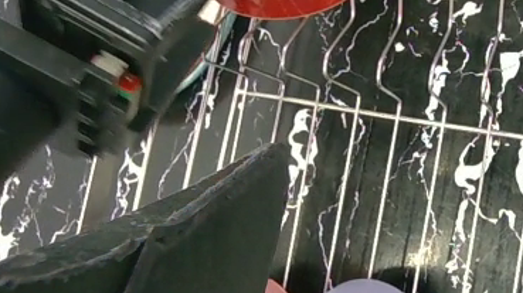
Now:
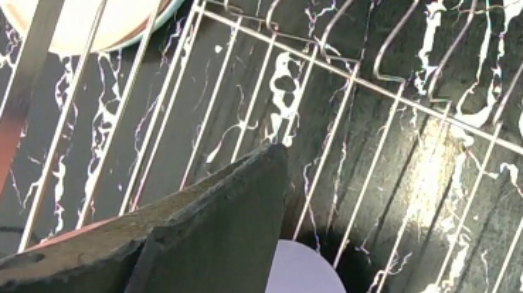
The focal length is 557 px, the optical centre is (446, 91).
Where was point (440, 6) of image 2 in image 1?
[444, 69]
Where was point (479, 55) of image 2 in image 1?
[480, 113]
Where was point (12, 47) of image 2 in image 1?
hidden
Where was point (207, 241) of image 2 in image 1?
on the gripper
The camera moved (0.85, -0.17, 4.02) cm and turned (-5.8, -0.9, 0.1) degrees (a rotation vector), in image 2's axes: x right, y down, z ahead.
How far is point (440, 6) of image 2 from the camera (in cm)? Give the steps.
Match in image 1: (444, 69)
Lens distortion: small
With the camera's turn undone = (444, 69) rotated by (5.8, 0.9, -0.1) degrees = (453, 12)
Shift in x = 453 - 440 = 13 px
Pixels from centre = 453 - 446 = 7 px
Depth = (focal length * move right - pixels from centre * move ahead) / shift = (557 * 0.85 - 7 * 4.02) / 13 = (473.45 - 28.14) / 13 = 445.31 / 13 = 34.3 cm
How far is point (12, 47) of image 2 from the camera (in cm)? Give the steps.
Match in image 1: hidden, so can't triangulate
Depth ≈ 46.0 cm
